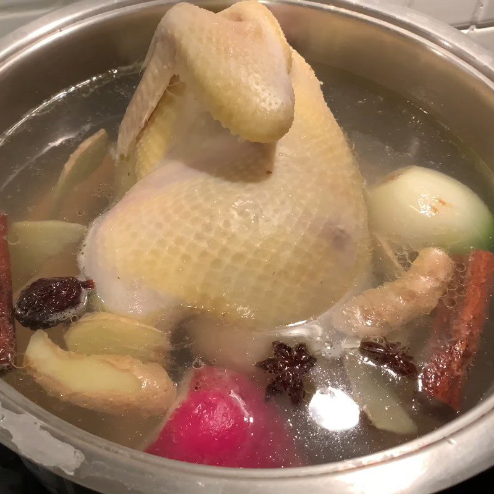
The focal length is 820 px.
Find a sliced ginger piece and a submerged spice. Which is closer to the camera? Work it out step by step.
Sliced ginger piece: pixel (99, 379), depth ≈ 33.0 cm
Submerged spice: pixel (51, 301), depth ≈ 36.4 cm
Comparison: 33.0 < 36.4
Answer: sliced ginger piece
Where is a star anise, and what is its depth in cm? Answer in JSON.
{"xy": [288, 370], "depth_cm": 35.8}
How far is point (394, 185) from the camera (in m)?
0.411
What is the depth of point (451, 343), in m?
0.366
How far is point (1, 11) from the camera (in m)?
0.477
